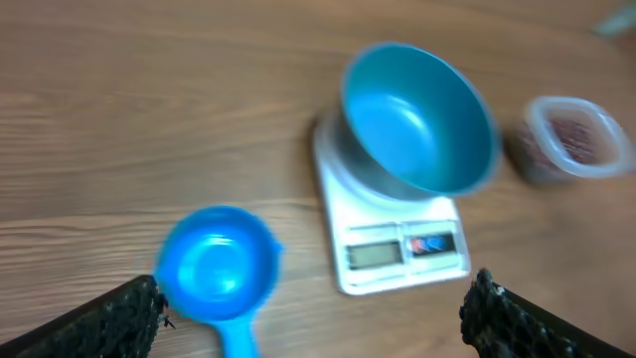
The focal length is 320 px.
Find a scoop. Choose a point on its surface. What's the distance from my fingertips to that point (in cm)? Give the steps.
Where the fingertips would meet: at (315, 294), depth ~ 9.5 cm
Scoop: at (216, 268), depth ~ 27.5 cm
Ahead = object depth - fingertip depth = 27.5 - 9.5 = 18.0 cm
Right of the fingertips ~ -8.7 cm
Down from the fingertips ~ 4.2 cm
Total distance = sqrt(ahead**2 + right**2 + down**2) = sqrt(18.0**2 + (-8.7)**2 + 4.2**2) = 20.4 cm
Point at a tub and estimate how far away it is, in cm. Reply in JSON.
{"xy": [571, 139], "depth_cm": 47.0}
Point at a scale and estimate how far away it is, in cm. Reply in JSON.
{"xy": [398, 248], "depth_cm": 33.1}
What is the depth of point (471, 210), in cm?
41.2
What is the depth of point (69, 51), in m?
0.317
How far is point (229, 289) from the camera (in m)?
0.271
